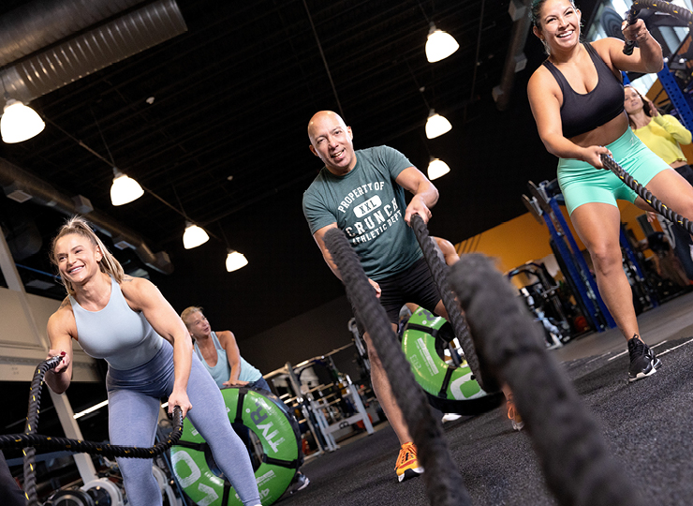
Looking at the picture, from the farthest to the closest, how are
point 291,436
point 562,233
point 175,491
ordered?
point 562,233
point 175,491
point 291,436

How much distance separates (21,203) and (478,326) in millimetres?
10641

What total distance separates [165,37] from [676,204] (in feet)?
17.3

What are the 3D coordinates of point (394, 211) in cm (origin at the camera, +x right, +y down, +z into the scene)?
(23, -20, 288)

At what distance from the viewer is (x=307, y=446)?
11.4 meters

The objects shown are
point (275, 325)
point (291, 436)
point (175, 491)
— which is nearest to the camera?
point (291, 436)

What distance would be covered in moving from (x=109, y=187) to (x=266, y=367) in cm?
568

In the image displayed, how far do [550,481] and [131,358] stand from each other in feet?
7.21

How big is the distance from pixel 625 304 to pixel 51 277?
11.6 meters

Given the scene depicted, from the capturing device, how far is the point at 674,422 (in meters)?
1.49

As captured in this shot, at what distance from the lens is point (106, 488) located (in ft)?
19.9

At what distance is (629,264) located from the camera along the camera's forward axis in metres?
8.13

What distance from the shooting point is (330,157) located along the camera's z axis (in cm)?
285

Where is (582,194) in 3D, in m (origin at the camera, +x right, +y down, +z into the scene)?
(1.04, -0.26, 2.70)

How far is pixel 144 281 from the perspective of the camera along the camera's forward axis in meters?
2.57

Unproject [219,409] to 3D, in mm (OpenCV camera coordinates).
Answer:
(-520, 642, 2512)

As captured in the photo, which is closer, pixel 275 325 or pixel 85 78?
pixel 85 78

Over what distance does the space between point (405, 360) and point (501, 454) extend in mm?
1269

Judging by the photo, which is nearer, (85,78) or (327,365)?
(85,78)

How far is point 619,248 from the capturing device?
8.72 ft

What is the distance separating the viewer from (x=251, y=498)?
244 cm

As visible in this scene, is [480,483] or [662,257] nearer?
[480,483]

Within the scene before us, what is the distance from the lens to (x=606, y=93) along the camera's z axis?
2.66 meters
